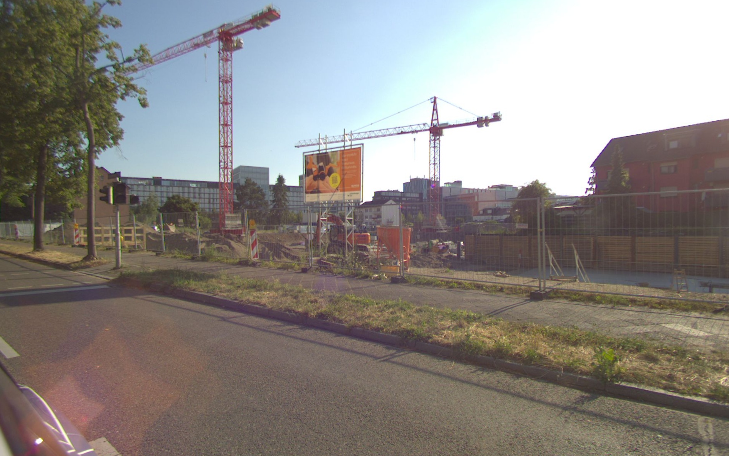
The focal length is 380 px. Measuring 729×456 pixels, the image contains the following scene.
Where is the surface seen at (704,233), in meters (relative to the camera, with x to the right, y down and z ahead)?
(28.74, 0.45, 32.95)

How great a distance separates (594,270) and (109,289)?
37.5 meters

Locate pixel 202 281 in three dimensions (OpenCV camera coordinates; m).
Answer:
(-4.29, 1.36, 10.12)

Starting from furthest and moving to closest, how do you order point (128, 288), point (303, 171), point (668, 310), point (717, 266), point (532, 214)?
1. point (532, 214)
2. point (717, 266)
3. point (303, 171)
4. point (128, 288)
5. point (668, 310)

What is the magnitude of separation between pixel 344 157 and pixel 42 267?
510 inches

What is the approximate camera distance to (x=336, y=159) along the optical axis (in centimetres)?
1492

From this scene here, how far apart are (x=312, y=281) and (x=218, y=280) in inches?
101

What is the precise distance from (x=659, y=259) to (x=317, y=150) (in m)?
34.1

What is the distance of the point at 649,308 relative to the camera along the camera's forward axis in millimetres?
6549

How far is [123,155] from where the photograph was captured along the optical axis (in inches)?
670

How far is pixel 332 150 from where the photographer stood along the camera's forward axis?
1502cm

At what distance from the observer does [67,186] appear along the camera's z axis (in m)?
21.6

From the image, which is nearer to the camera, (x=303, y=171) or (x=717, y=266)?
(x=303, y=171)

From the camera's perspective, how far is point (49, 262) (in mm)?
16674

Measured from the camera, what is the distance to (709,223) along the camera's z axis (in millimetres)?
34652

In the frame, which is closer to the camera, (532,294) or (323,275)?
(532,294)

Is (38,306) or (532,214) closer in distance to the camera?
(38,306)

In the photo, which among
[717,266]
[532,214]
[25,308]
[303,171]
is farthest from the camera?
[532,214]

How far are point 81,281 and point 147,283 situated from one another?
2.96 meters

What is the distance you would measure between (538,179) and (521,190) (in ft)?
6.54

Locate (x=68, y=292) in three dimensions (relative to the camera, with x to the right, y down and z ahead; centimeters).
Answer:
(-733, 156, 944)

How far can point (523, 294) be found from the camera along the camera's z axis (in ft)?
26.5

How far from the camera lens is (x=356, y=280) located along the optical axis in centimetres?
1024
